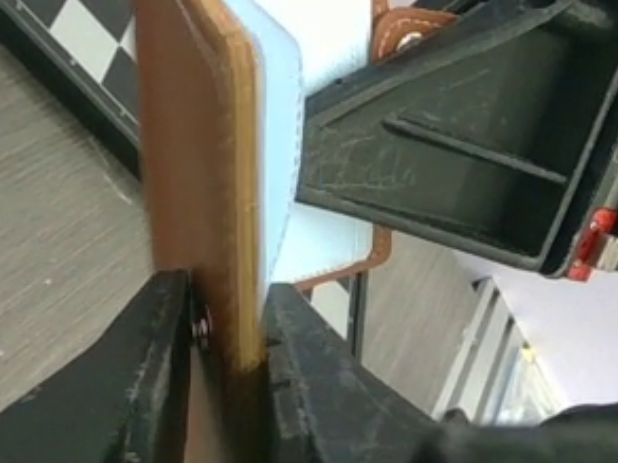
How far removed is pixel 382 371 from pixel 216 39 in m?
0.53

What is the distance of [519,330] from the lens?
0.88m

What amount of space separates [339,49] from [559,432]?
0.590 feet

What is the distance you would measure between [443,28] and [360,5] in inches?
0.85

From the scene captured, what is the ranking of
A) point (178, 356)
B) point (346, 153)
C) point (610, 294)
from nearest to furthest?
point (178, 356) → point (346, 153) → point (610, 294)

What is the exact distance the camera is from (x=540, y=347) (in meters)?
0.88

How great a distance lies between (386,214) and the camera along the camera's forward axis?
0.22m

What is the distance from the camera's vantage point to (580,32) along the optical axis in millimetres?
219

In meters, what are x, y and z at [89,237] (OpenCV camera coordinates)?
(-0.102, 0.003, 0.420)

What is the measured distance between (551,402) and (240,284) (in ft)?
2.66

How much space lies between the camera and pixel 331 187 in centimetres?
21.0

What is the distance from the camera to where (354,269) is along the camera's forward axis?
232 mm

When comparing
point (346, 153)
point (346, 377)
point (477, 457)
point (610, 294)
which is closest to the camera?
point (477, 457)

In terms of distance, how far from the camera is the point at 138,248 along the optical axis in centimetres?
44.6

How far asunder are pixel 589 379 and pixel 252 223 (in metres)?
0.81

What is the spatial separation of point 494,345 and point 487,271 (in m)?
0.08

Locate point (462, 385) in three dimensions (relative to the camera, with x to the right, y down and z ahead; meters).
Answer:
(0.116, 0.118, 0.721)

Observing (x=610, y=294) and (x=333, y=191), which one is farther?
(x=610, y=294)

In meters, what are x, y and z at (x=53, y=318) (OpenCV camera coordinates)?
(-0.109, 0.037, 0.383)

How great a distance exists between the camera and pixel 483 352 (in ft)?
2.55

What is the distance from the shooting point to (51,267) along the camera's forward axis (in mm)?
392

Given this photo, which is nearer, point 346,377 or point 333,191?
point 346,377
